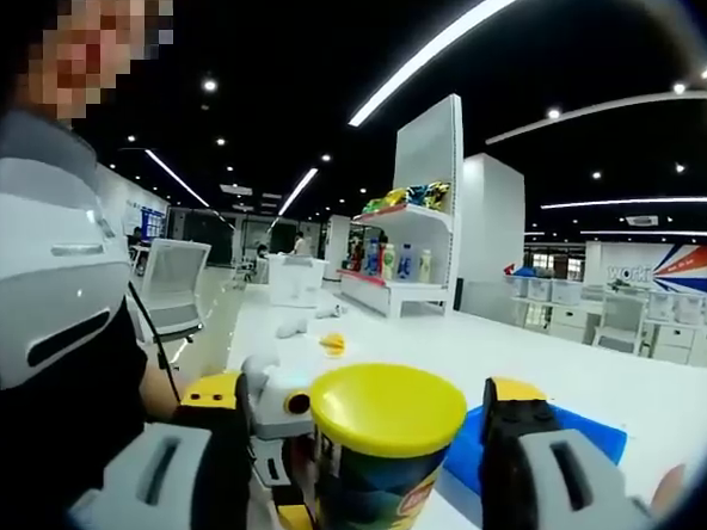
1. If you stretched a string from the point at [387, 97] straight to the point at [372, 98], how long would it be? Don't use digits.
seventeen centimetres
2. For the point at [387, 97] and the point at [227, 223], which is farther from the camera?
the point at [227, 223]
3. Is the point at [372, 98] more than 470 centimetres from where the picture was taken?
no
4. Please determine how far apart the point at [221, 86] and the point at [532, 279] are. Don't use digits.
four hundred thirty-five centimetres
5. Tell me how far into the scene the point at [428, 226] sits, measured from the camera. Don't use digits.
one hundred thirty-seven centimetres
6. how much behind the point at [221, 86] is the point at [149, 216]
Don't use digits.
two hundred eighty-two centimetres
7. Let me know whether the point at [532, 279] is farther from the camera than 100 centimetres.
yes
